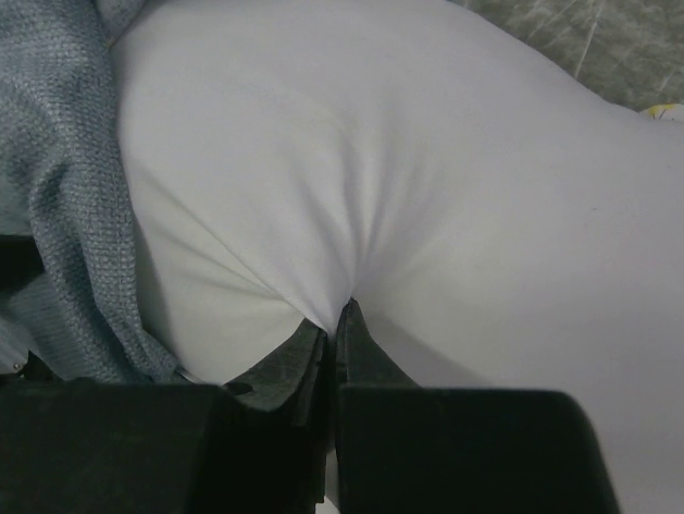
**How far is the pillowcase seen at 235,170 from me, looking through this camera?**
15.8 cm

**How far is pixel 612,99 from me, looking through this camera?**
34.0 cm

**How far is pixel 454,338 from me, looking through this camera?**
17.3 cm

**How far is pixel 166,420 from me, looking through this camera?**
3.3 cm

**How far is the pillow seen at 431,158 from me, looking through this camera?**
17.7 cm

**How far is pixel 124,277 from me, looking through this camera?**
17.7 cm

